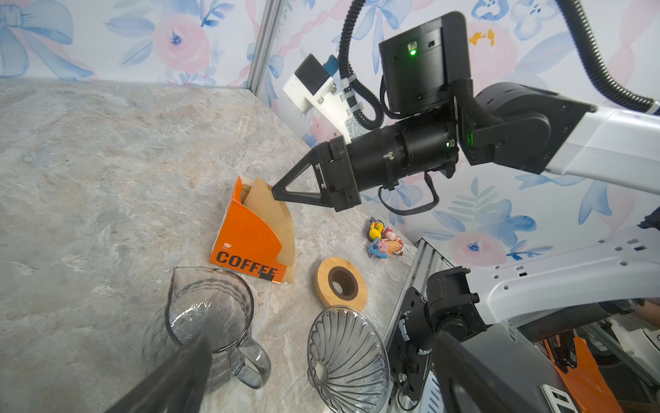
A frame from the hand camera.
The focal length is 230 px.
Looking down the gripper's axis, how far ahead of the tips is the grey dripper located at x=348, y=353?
13.6 cm

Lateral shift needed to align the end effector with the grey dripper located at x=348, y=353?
right 3.4 cm

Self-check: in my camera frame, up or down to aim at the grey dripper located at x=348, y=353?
down

